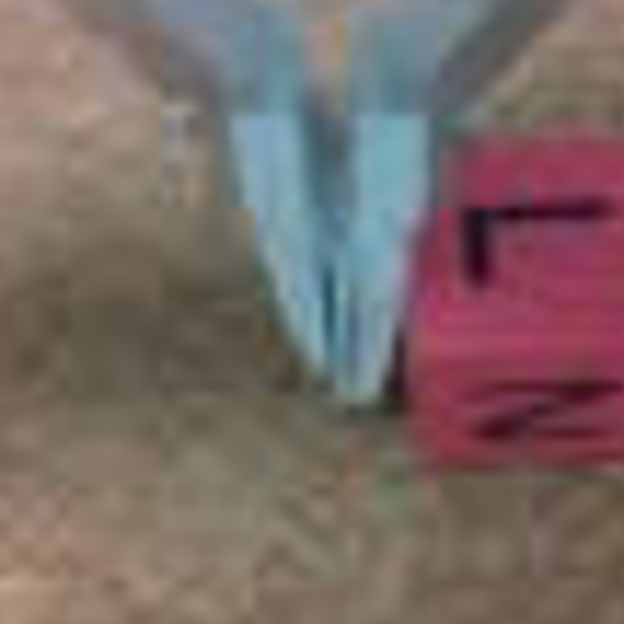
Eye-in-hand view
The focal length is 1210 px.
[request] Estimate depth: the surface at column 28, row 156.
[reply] 222 mm
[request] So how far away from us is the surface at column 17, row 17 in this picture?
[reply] 241 mm
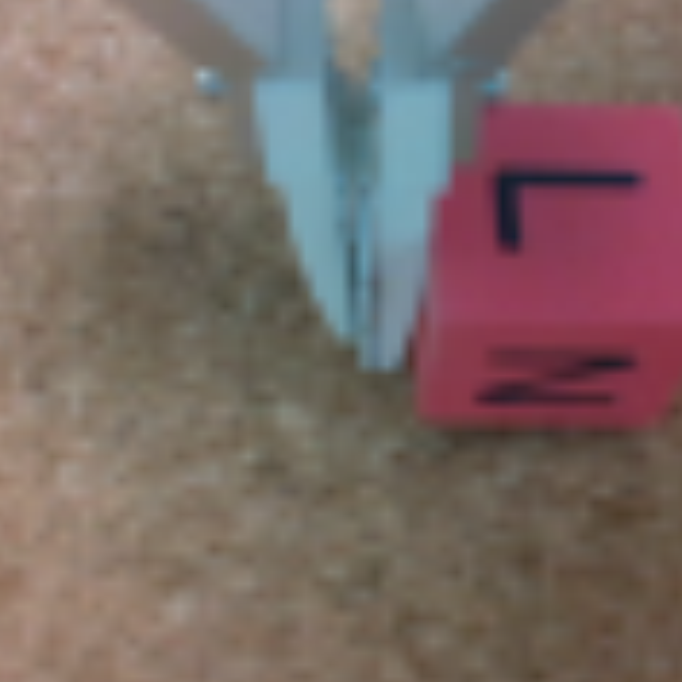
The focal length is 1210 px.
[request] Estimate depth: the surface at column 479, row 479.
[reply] 180 mm
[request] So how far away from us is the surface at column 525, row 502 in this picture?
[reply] 177 mm
